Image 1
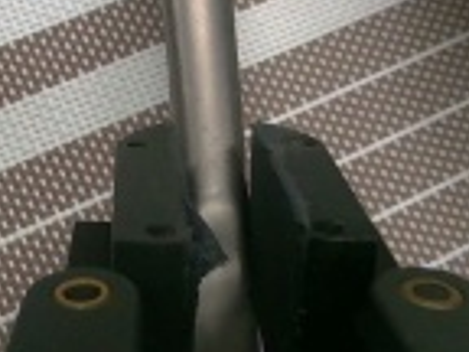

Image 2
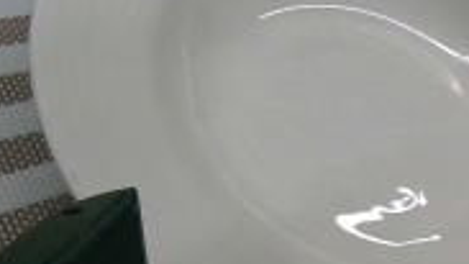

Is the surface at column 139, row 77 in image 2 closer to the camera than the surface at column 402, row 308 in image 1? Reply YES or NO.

NO

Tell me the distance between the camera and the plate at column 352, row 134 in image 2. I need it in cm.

19.6cm

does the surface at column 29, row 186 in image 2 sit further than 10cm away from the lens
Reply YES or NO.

YES

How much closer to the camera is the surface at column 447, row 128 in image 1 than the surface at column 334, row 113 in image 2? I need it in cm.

5.1cm

